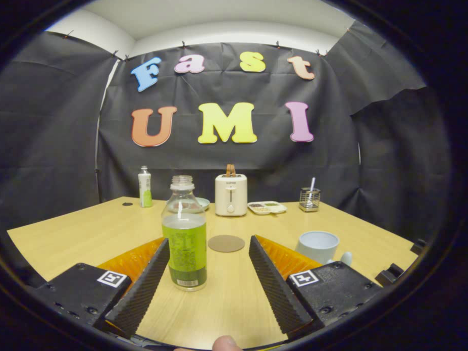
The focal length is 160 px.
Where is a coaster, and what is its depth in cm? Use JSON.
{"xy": [223, 243], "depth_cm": 36.7}
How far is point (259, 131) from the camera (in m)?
0.87
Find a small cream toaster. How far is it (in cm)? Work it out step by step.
Position in the image: (230, 201)
Opposite edges: (215, 194), (247, 194)
Size in pixels = 247 − 215 = 32 px
Real size ≈ 12.3 cm
Distance from the camera = focal length × real size ÷ size in pixels = 160 × 12.3 ÷ 32 = 61.5 cm
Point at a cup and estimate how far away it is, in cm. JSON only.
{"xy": [318, 243], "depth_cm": 19.7}
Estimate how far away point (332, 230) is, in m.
0.37
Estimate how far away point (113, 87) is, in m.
0.92
